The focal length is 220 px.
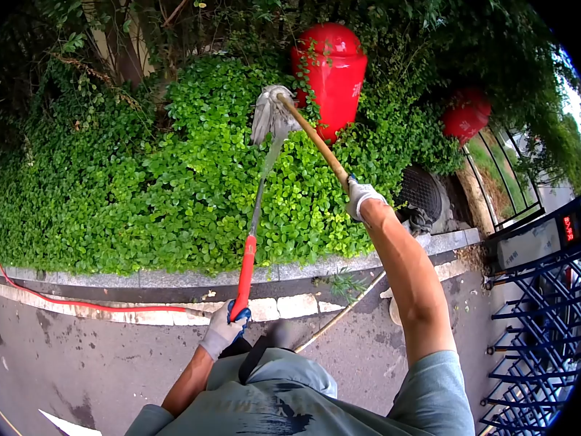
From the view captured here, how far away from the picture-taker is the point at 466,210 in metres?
1.73

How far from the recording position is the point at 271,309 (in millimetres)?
1259

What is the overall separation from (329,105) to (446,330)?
1269 millimetres

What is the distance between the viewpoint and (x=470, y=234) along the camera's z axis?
154.3 cm

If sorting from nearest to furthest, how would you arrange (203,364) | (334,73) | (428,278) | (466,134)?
(428,278), (203,364), (334,73), (466,134)

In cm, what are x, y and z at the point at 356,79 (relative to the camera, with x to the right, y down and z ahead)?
(40.1, -81.3, 108.6)

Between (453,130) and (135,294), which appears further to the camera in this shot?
(453,130)

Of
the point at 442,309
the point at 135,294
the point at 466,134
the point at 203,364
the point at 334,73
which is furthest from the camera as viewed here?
the point at 466,134

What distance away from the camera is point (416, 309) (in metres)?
0.29

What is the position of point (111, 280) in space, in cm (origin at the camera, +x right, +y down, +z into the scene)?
(-116.4, 40.0, 106.8)

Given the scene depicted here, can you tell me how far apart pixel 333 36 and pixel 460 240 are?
1.79 meters

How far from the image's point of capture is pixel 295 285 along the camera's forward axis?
132.2cm

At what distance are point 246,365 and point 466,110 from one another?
87.54 inches

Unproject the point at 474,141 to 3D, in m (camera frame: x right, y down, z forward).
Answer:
(2.607, -1.087, 2.187)

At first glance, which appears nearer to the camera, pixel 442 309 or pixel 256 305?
pixel 442 309

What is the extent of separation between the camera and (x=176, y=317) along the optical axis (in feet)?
3.80

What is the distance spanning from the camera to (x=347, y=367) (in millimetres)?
1155

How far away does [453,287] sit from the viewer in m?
1.42

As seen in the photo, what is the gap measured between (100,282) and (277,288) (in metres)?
1.21

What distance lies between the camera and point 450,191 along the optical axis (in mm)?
1850

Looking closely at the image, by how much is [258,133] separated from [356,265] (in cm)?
97.5

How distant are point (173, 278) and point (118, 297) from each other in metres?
0.51
